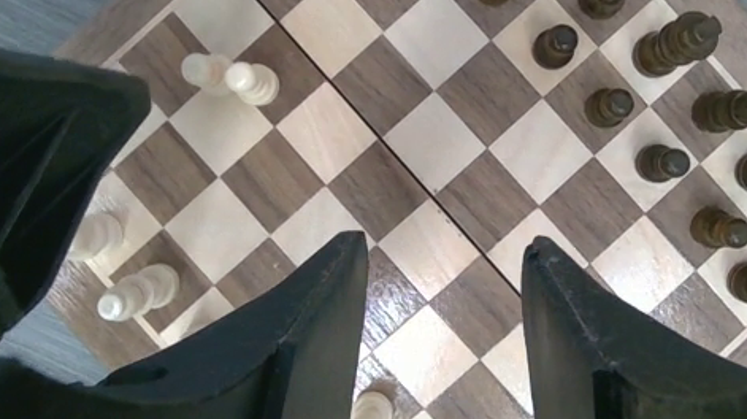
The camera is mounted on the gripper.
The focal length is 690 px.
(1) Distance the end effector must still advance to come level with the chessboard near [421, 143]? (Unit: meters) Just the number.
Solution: 0.10
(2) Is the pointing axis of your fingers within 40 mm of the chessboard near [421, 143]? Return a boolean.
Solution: false
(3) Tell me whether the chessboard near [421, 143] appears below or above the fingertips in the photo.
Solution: above
